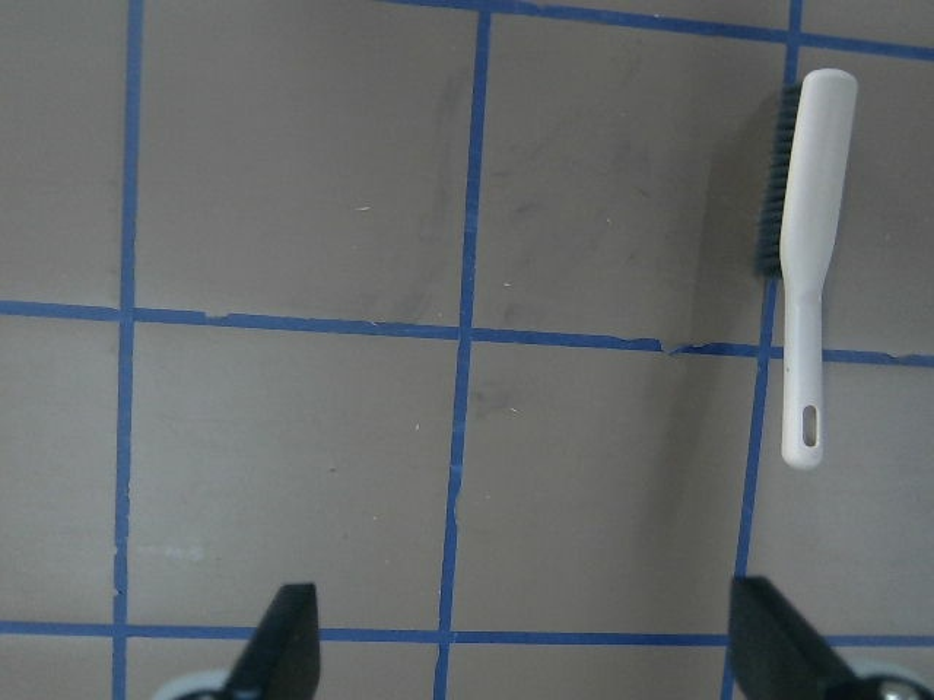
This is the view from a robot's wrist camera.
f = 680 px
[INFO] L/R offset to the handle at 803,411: Right: 21.2 centimeters.
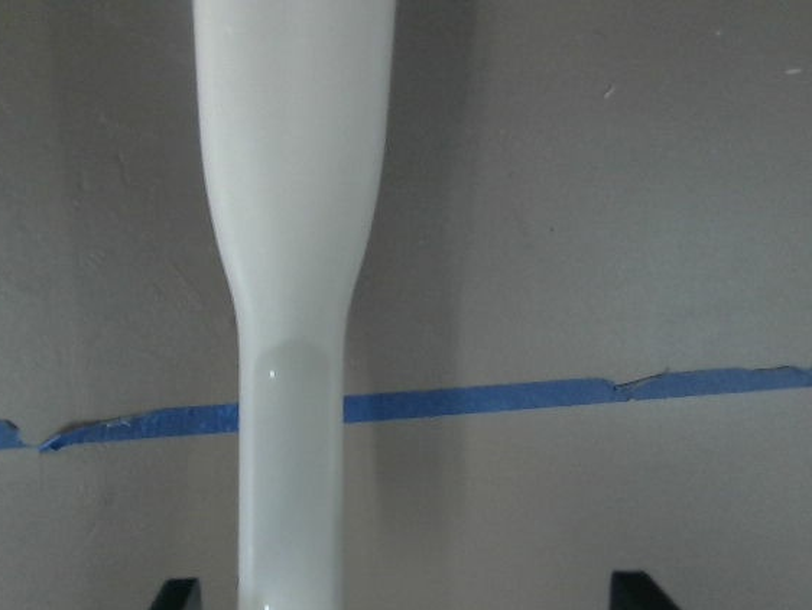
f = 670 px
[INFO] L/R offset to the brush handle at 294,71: Left: 2.3 centimeters.
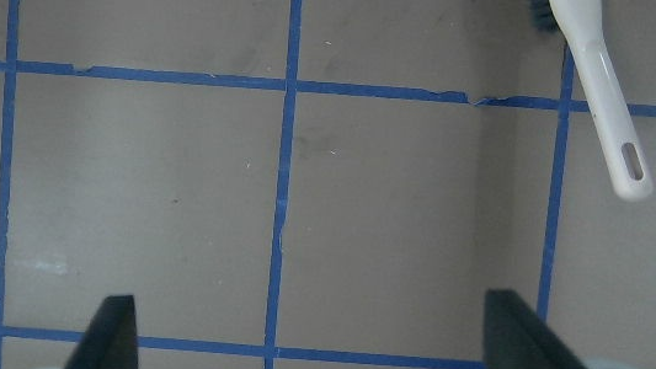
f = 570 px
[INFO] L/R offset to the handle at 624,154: Right: 24.7 centimeters.
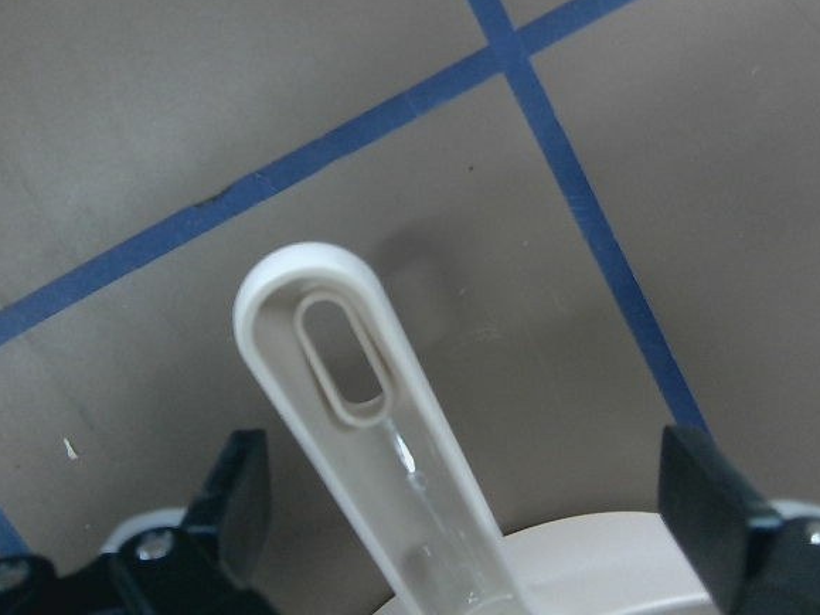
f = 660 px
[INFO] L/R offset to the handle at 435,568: Left: 0.6 centimeters.
